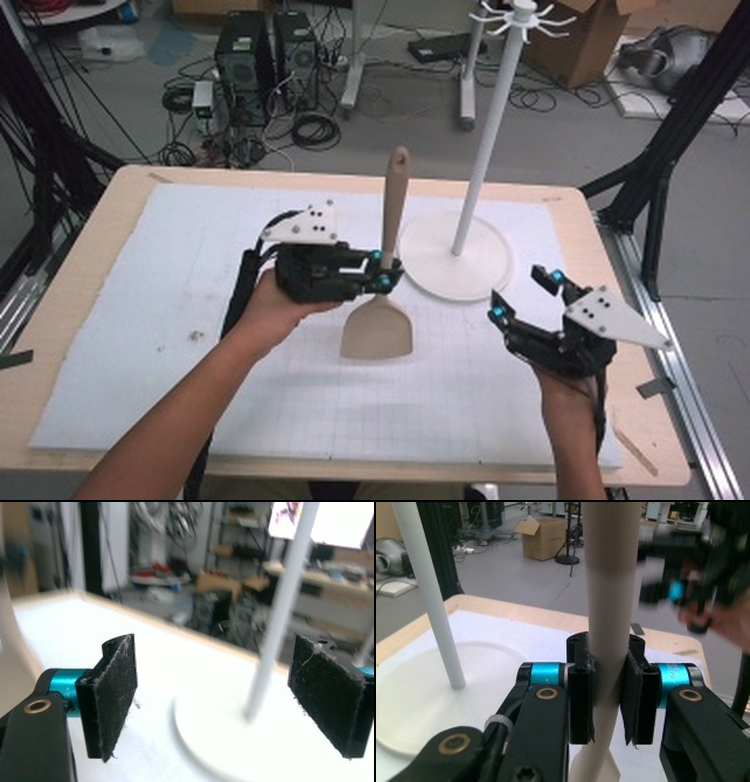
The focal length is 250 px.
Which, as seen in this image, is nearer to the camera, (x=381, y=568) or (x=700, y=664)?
(x=700, y=664)

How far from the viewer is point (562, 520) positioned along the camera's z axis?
2.795 metres

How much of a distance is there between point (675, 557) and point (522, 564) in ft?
8.289

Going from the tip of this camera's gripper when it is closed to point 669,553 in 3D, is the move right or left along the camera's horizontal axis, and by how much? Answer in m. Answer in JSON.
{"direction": "right", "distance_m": 0.087}

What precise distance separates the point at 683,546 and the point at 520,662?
275 mm

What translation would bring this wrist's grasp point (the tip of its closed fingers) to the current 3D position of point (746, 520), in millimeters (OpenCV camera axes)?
(131, -105, 82)

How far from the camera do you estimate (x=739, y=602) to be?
0.743ft

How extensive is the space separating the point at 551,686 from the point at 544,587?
7.005 feet

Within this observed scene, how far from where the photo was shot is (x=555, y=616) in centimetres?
57.5

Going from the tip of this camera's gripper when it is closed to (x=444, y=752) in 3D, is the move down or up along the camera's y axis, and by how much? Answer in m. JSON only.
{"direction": "down", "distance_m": 0.017}

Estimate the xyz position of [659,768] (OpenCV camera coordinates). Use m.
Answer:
(0.108, 0.142, 0.277)

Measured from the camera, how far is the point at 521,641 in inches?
18.29

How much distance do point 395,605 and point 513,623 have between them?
5.549 ft

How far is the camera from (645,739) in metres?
0.081

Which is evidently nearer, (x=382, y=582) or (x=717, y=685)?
(x=717, y=685)

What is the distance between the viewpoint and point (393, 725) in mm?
302

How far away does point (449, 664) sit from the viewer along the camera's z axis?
32.6 cm

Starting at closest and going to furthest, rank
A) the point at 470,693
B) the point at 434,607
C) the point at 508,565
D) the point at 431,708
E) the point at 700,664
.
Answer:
the point at 434,607 < the point at 431,708 < the point at 470,693 < the point at 700,664 < the point at 508,565

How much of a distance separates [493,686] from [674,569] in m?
0.270

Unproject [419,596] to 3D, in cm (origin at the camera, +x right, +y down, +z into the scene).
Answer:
(-106.3, -34.5, 193.4)

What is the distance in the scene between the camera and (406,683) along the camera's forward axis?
14.02 inches

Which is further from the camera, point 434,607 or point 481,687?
point 481,687

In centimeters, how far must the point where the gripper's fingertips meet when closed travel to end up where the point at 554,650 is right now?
33.7

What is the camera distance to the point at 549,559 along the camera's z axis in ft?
9.053

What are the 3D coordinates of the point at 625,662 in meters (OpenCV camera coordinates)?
(0.022, 0.007, 0.090)

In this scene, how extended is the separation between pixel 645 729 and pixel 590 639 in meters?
0.034

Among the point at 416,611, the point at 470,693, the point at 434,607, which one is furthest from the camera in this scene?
the point at 416,611
